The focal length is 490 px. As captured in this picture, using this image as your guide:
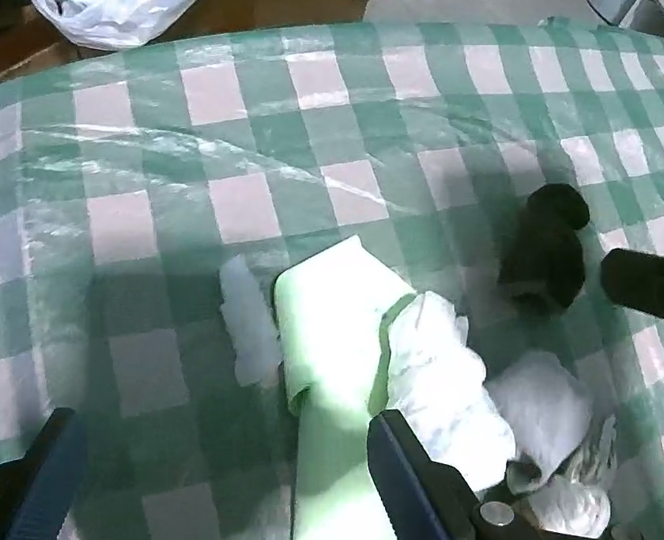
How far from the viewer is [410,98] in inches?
10.79

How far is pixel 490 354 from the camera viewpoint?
0.245 m

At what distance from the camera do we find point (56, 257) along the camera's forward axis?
0.191 meters

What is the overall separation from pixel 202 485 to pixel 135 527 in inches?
1.35

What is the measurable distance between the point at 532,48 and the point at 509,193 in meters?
0.121

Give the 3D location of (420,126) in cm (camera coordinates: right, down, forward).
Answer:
(5.4, -8.2, 27.2)

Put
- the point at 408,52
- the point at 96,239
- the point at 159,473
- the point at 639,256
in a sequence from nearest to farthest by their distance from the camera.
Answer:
1. the point at 639,256
2. the point at 159,473
3. the point at 96,239
4. the point at 408,52

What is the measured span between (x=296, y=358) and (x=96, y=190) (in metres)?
0.123

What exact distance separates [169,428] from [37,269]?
0.304ft

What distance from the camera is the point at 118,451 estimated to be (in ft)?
0.574

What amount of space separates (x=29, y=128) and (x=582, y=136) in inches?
13.83

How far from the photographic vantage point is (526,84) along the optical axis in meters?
0.301

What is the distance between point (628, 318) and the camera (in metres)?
0.275

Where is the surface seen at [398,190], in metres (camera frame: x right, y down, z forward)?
(0.036, -0.043, 0.259)

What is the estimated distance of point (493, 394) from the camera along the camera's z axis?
0.208 metres

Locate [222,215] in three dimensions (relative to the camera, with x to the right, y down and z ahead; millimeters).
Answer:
(-52, -26, 227)

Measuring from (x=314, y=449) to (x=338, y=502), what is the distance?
0.026 metres

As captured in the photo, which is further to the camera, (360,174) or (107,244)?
(360,174)

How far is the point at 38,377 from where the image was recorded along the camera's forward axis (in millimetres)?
172

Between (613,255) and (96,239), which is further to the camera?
(96,239)

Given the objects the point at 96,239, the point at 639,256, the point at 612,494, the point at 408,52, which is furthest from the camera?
the point at 408,52

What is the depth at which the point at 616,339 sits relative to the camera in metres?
0.268

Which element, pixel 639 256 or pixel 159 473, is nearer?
pixel 639 256
